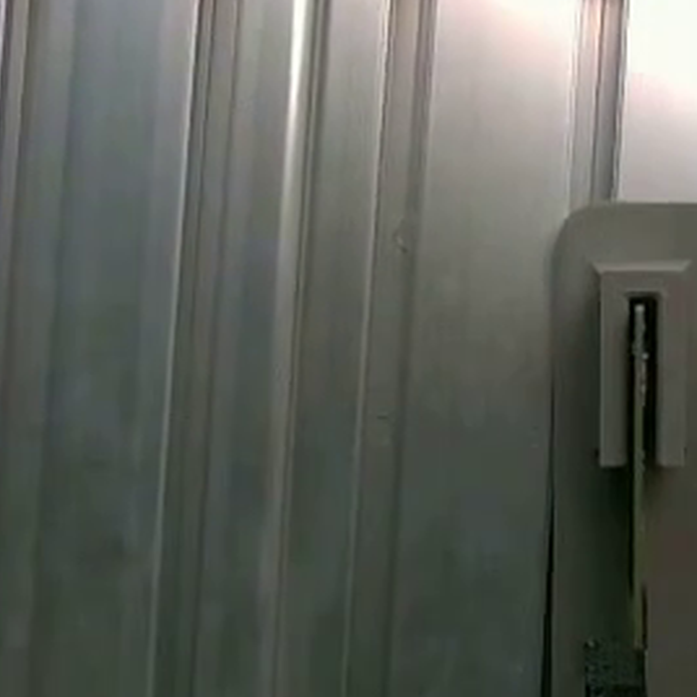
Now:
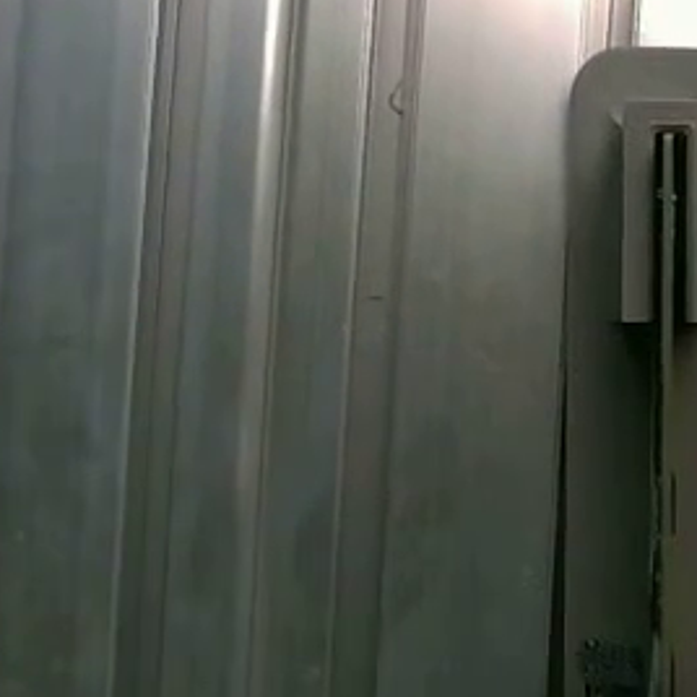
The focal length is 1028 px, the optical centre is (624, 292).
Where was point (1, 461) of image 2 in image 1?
[46, 571]
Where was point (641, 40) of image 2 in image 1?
[620, 185]
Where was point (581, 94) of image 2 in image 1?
[565, 243]
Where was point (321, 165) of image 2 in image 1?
[332, 304]
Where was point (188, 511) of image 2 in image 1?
[214, 615]
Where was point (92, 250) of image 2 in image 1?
[127, 381]
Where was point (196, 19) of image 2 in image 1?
[220, 171]
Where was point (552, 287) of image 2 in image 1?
[540, 415]
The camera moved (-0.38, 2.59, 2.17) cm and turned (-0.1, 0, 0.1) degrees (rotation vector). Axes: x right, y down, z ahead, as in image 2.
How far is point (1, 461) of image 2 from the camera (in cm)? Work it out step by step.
In image 1: (46, 571)
Lens distortion: too large to triangulate
Estimated depth ~ 18.6 cm
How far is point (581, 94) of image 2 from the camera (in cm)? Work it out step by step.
In image 1: (565, 243)
Lens distortion: small
Corrected for the turn = (565, 243) rotated by (0.1, 0, -0.1) degrees = (565, 241)
Disparity in y = 241 - 94 = 147 px
Pixels from centre = 241 - 292 = -51 px
Depth = (focal length * move down - pixels from centre * move ahead) / disparity = (1028 * 2.59 - (-51) * 2.17) / 147 = (2662.52 - (-110.67)) / 147 = 2773.19 / 147 = 18.9 cm
